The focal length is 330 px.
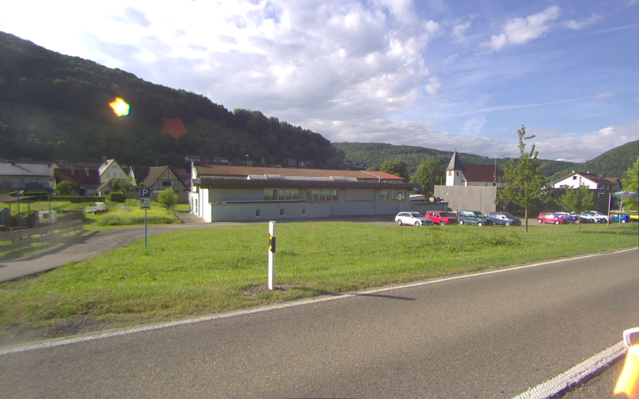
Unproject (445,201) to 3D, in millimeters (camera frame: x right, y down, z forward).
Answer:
(21629, -41, 57589)

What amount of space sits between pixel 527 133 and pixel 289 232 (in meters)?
17.4

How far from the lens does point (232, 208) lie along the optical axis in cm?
3820

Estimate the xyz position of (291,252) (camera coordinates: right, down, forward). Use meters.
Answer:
(-1.10, 1.74, 11.77)

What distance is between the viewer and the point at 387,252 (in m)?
12.3

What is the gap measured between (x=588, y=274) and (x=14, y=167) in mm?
99677

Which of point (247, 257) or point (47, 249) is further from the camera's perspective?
point (47, 249)

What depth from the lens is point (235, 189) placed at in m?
40.9

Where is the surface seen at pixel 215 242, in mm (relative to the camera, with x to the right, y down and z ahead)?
(-5184, 1900, 15991)

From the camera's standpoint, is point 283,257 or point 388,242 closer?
point 283,257

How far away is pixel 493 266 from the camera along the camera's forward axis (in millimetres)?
7638

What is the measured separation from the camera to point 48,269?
29.0 feet

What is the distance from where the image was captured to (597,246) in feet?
38.1

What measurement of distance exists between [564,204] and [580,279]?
29.0 m

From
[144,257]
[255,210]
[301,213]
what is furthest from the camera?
[301,213]

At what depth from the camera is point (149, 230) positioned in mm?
25202

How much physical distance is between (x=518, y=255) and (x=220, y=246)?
35.4ft

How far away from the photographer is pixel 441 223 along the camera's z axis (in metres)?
29.9

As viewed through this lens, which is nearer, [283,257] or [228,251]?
[283,257]

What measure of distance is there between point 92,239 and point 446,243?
1878 cm

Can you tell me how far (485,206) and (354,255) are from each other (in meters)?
55.5

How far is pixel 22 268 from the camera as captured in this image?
28.3ft

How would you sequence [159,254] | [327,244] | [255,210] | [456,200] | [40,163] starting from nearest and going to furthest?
1. [159,254]
2. [327,244]
3. [255,210]
4. [456,200]
5. [40,163]
